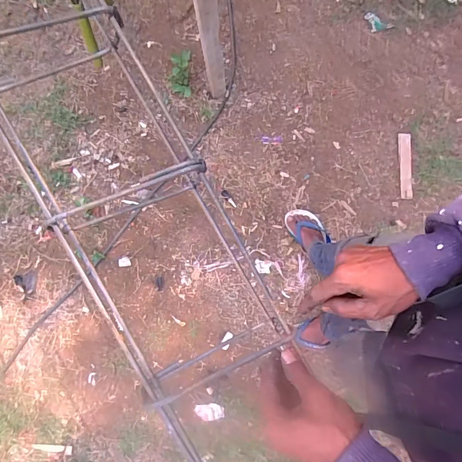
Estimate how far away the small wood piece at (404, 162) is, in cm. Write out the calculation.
Opposite edges: (404, 133), (406, 199)
Real span ≈ 23.8 cm
Span in the image = √((406 − 404)² + (199 − 133)²) = 66 px
Focal length ≈ 370 px
Depth = focal length × real span ÷ span in the image = 370 × 23.8 ÷ 66 = 133.4 cm
